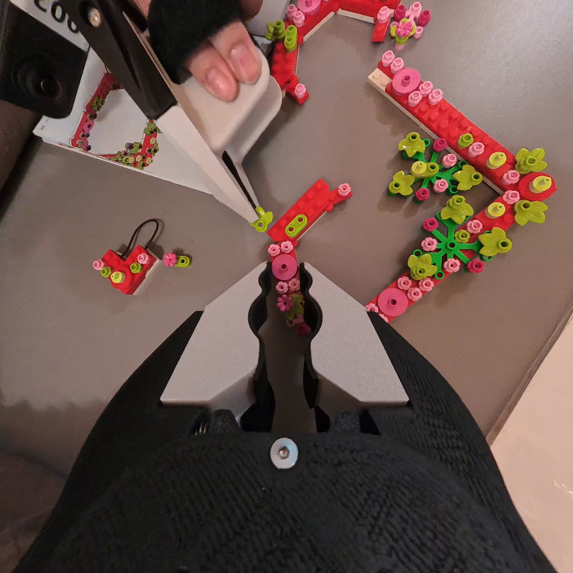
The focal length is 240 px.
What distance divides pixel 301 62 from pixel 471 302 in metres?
0.196

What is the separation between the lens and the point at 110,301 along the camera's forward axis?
179mm

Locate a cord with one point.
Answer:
(131, 241)

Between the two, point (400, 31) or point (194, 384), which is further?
point (400, 31)

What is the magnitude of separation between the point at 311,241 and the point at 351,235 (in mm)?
26

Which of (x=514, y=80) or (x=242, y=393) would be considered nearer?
(x=242, y=393)

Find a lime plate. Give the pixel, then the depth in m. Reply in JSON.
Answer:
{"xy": [176, 260], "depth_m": 0.165}

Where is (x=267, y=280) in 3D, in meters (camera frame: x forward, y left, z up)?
(0.125, 0.010, 0.003)

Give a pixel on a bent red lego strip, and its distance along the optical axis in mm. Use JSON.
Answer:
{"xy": [307, 211], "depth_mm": 150}

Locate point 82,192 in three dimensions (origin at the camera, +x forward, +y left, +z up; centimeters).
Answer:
(19.3, 16.4, 7.5)

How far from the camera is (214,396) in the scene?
65 millimetres

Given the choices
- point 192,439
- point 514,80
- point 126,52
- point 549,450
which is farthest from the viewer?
point 514,80

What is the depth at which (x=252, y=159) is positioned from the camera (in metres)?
0.171

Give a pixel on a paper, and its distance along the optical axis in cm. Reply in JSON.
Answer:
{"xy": [173, 160], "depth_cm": 18.1}

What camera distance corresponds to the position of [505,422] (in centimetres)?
12.8

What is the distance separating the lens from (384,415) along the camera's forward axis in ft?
0.198

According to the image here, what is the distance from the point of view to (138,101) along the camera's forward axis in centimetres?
10.7

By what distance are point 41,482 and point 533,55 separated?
42.6 centimetres

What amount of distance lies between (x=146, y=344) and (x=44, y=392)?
92mm

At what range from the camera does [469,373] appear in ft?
0.443

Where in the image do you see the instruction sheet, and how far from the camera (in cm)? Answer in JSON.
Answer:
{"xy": [124, 145], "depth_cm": 18.9}

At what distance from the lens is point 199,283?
6.63 inches
